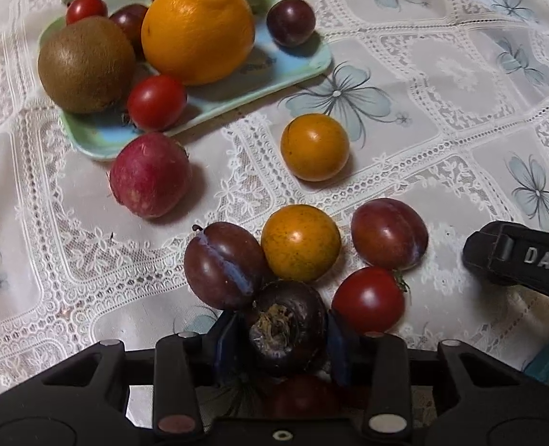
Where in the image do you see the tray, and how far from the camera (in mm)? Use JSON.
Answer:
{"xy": [213, 114], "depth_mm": 193}

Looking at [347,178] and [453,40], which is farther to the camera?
[453,40]

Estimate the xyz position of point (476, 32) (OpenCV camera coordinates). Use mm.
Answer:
(212, -206, 295)

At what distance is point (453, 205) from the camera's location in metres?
0.20

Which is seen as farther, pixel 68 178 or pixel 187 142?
pixel 187 142

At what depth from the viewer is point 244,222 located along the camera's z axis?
18.3cm

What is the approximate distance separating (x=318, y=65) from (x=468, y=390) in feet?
0.72

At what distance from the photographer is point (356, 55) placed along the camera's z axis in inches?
9.58

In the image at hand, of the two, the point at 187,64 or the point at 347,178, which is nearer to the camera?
the point at 187,64

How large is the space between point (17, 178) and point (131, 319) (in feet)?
0.34

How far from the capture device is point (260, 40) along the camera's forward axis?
0.766 ft

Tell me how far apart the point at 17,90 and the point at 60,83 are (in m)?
0.06

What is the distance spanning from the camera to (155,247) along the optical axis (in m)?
0.17

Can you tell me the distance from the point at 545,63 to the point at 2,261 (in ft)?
1.73

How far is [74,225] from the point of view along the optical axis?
15.7 centimetres

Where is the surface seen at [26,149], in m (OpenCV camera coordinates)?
(-0.140, -0.042, 0.162)

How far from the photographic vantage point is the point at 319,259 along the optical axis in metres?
0.15

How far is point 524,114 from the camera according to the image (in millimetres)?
270
